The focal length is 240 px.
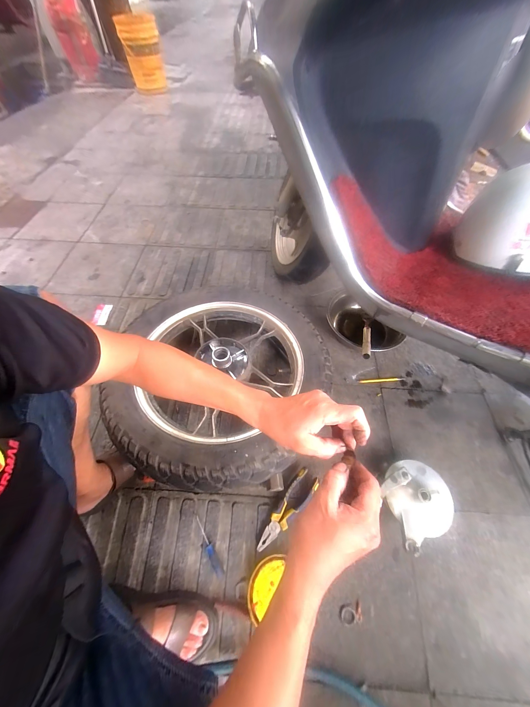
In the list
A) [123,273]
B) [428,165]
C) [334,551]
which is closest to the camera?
[334,551]

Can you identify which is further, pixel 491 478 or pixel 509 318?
pixel 491 478

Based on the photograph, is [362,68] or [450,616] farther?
[450,616]

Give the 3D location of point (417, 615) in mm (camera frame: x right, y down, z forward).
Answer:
(320, 550, 498)

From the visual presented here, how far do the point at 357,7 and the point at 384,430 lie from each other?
766mm

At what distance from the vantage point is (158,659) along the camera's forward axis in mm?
270

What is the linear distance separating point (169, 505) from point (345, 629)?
1.450ft

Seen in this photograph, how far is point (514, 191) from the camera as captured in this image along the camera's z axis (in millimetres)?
432

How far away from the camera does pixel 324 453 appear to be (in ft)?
0.954

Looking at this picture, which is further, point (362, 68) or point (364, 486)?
point (362, 68)

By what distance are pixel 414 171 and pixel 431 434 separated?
2.031 feet

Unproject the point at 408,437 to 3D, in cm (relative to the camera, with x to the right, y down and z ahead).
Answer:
(38.1, 22.3, 62.9)

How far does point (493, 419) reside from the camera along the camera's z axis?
0.672m

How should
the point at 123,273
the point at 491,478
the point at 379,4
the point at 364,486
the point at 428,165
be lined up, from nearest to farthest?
the point at 364,486 → the point at 379,4 → the point at 428,165 → the point at 491,478 → the point at 123,273

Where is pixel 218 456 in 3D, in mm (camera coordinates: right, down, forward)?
(-93, 203, 470)

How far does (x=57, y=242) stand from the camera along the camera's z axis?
1.020m

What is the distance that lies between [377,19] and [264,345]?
637 mm

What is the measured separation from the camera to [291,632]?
0.209 m

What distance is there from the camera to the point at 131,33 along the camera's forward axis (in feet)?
5.323

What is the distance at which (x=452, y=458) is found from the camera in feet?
1.988

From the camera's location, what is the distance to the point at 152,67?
174.4cm

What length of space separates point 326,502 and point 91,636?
0.278 meters

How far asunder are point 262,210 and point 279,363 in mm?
789
